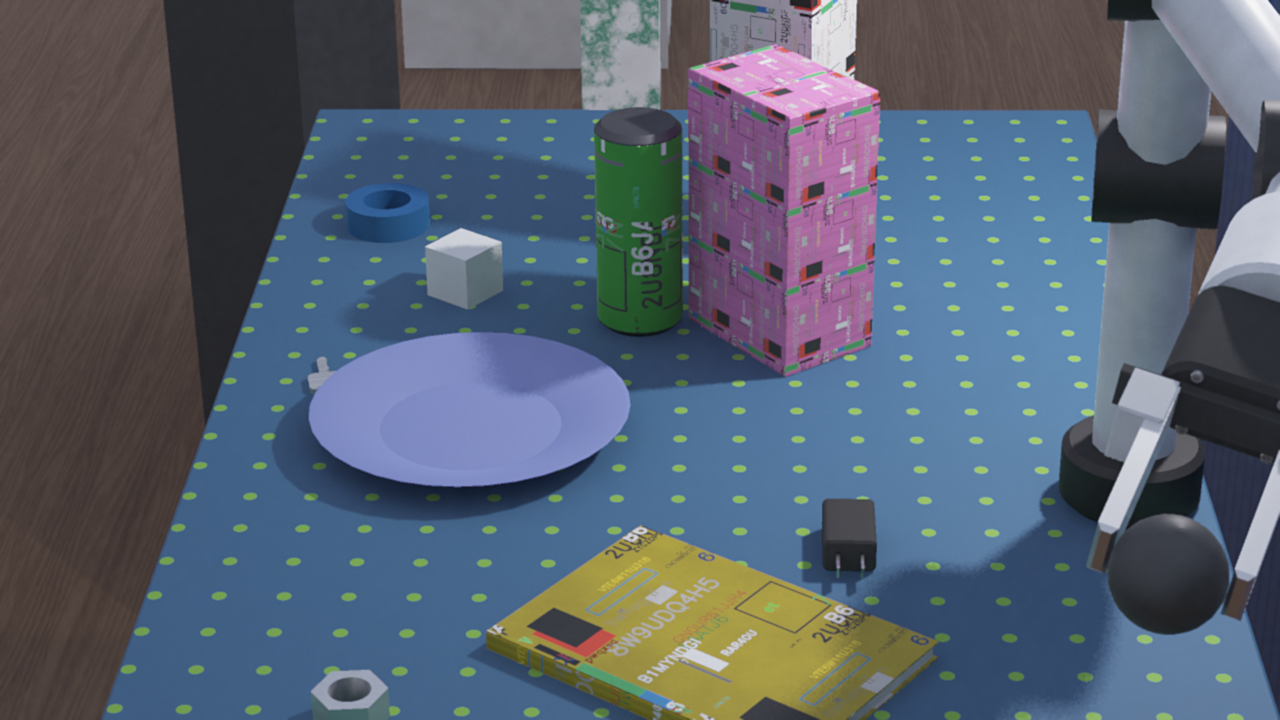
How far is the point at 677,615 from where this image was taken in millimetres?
1340

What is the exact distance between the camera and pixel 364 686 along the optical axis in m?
1.282

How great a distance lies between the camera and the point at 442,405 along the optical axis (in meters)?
1.552

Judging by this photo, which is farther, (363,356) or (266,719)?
(363,356)

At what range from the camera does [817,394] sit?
156.8cm

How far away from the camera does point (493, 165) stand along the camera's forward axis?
6.146 feet

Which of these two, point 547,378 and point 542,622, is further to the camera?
point 547,378

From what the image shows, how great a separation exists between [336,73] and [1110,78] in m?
2.012

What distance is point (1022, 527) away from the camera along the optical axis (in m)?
1.432

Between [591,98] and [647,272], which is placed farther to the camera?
[591,98]

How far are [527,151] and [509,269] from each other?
0.194 m

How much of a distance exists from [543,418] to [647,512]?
11.7 centimetres

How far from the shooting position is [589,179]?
1.850 metres

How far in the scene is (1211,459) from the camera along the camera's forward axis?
2027mm

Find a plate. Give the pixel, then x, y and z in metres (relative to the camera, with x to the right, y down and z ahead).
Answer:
[469,409], at (-0.099, 0.029, 1.547)

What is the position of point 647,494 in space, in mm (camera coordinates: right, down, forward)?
(4, 74, 1467)

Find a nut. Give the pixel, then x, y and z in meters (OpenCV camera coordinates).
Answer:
(350, 697), at (-0.140, 0.164, 1.287)

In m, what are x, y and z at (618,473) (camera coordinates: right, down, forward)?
(-0.012, 0.064, 1.487)

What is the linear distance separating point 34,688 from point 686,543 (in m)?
1.701
